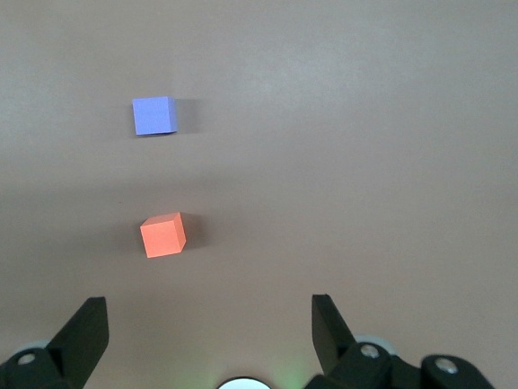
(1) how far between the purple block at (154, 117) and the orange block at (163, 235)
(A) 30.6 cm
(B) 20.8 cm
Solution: B
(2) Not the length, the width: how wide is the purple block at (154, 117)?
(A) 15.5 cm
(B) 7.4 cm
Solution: B
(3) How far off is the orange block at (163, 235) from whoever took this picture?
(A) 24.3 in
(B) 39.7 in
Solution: A
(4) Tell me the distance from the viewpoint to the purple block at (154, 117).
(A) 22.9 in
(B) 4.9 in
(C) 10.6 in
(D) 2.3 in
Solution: A
